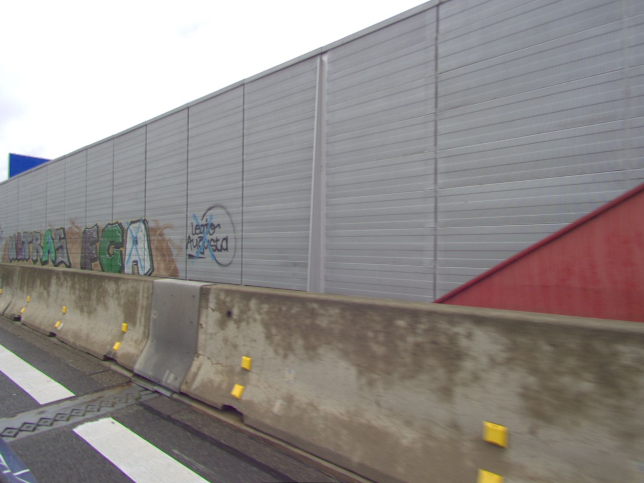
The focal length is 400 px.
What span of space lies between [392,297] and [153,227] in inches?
275

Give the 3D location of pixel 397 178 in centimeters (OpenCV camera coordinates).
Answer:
(107, -87, 575)

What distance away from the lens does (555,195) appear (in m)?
4.50

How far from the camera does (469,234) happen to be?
5.08 meters

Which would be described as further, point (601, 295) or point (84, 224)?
point (84, 224)

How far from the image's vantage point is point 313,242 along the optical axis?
673 cm

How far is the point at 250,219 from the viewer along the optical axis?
766 cm

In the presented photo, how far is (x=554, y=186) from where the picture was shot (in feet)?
14.8

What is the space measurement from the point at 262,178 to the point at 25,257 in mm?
15328

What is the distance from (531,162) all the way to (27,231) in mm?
19510

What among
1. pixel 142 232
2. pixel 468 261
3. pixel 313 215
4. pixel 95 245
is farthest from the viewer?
pixel 95 245

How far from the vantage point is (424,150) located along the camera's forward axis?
217 inches

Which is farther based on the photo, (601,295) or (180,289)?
(180,289)

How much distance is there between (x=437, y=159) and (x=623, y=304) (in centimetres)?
314

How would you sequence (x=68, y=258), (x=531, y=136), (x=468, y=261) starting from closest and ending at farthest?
(x=531, y=136) < (x=468, y=261) < (x=68, y=258)

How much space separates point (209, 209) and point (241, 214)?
107 cm

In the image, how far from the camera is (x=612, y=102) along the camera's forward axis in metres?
4.19

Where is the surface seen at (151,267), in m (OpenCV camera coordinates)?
(-4.36, 0.65, 10.13)

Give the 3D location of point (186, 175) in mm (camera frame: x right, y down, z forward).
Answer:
(-3151, -1480, 9164)

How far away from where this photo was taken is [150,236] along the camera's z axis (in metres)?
10.1

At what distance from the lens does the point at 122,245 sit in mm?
11443

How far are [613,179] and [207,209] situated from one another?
7.00m

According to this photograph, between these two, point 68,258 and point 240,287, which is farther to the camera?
point 68,258
